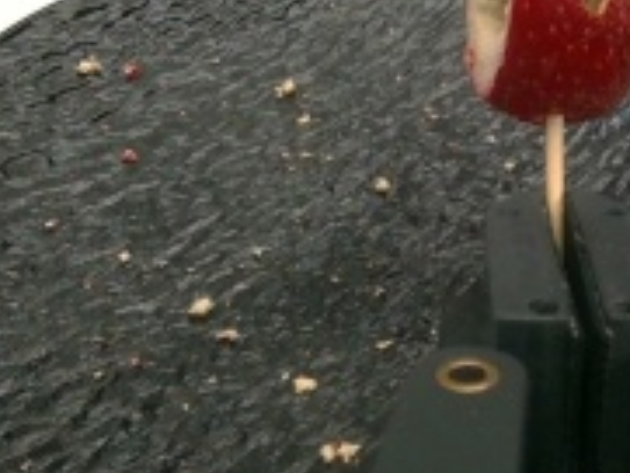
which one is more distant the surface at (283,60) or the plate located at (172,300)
the surface at (283,60)
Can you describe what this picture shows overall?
A dark, rough surface that looks like slate is scattered with small pale crumbs and a few reddish bits. At the right, a dark gripper holds a thin wooden stick with a red piece of food on top.
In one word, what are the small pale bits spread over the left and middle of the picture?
Crumbs
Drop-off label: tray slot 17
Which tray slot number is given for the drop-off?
The drop-off is tray slot 17.
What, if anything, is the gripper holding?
It is holding a thin wooden stick with a red piece of food on its end.
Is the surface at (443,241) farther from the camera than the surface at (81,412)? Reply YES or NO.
YES
